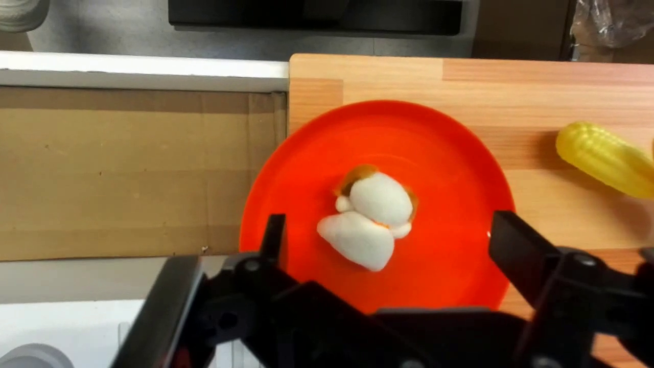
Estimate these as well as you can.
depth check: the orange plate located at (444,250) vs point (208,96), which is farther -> point (208,96)
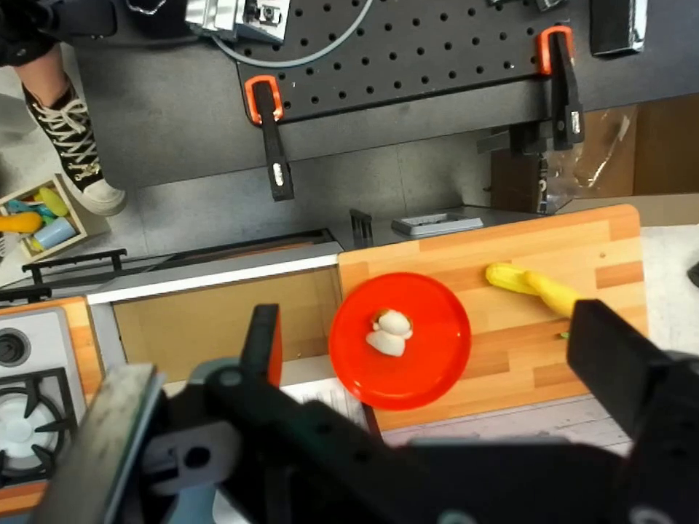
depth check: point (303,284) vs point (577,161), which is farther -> point (577,161)
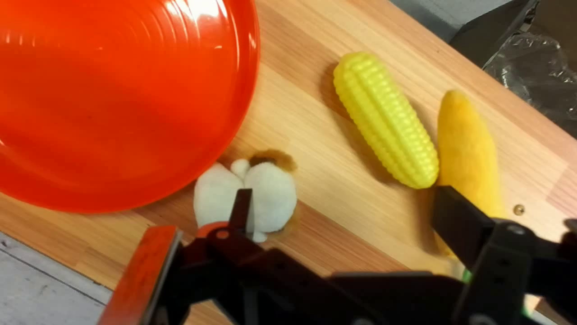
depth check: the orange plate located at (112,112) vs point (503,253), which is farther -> orange plate located at (112,112)
